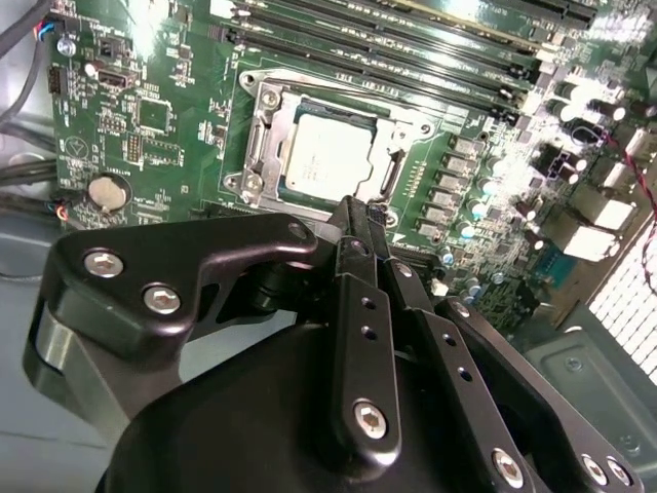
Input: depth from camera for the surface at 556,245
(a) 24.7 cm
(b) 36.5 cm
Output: (a)
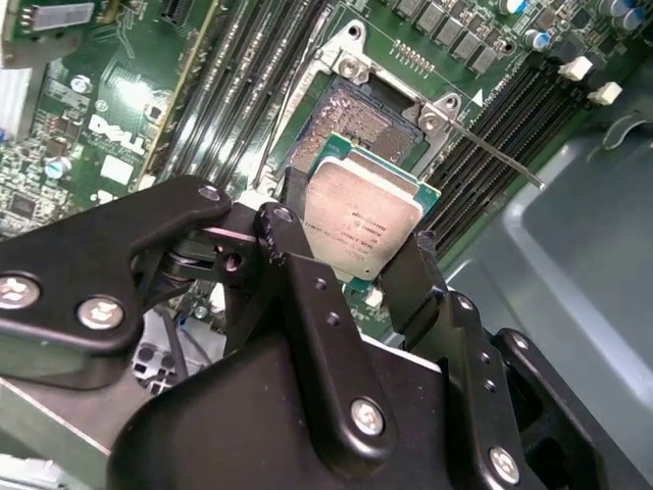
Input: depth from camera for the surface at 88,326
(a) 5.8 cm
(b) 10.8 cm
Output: (a)
